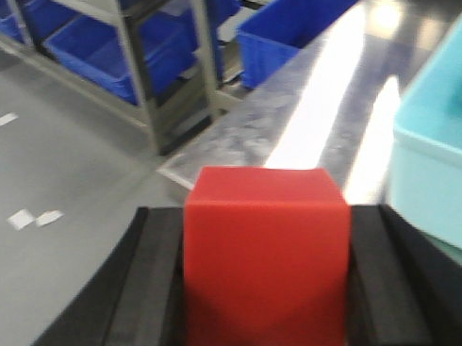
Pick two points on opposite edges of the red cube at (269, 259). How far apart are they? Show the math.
Real size: about 3.3 cm
Edges: (184, 259), (348, 259)
Apparent size = 348 - 184 = 164 px
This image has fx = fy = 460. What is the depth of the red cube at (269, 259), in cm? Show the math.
Depth = focal length * real size / apparent size = 460 * 3.3 / 164 = 9.3 cm
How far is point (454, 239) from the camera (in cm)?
35.2
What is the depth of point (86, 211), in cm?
140.6
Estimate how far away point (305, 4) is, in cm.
133.6
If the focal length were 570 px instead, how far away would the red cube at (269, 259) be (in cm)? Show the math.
Depth = focal length * real size / apparent size = 570 * 3.3 / 164 = 11.5 cm
